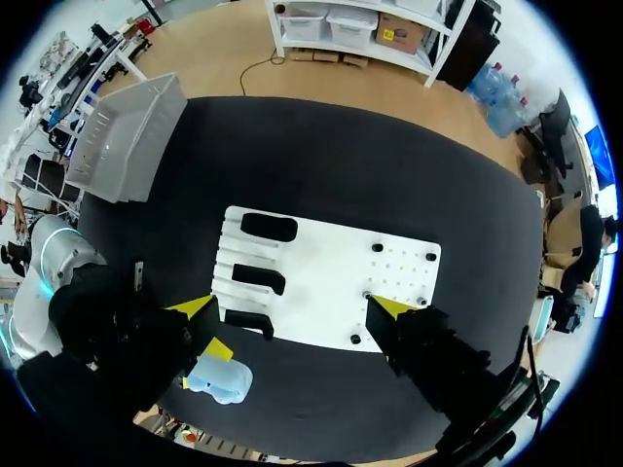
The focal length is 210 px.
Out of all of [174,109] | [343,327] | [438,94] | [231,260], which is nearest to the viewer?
[343,327]

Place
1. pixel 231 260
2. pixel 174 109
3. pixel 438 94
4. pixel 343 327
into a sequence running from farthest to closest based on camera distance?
pixel 438 94 → pixel 174 109 → pixel 231 260 → pixel 343 327

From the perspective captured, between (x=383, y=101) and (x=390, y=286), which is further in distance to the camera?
(x=383, y=101)

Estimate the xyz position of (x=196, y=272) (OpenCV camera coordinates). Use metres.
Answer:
(-0.148, 0.066, 0.265)

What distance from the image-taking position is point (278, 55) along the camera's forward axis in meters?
1.182

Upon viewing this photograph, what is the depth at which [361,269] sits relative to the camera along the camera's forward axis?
0.240 metres

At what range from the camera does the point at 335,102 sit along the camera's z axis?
3.605 ft

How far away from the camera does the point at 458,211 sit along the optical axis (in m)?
0.243

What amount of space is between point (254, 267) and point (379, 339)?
17.5 centimetres

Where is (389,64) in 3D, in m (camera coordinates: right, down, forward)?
(0.697, -1.253, 1.101)

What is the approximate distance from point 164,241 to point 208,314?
249mm

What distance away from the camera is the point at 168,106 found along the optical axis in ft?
0.849

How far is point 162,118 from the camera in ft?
0.839

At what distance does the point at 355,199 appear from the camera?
0.847ft

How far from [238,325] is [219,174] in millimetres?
209

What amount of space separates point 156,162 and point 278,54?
1505 millimetres

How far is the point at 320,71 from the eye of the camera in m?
1.140

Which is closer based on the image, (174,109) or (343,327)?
(343,327)

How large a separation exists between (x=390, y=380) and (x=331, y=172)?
0.322 meters

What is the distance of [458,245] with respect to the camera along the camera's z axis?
237mm

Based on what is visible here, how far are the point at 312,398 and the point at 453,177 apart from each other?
0.401m

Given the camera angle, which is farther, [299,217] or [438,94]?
[438,94]

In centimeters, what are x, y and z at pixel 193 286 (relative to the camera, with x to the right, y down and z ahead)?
(-15.4, 8.7, 26.3)
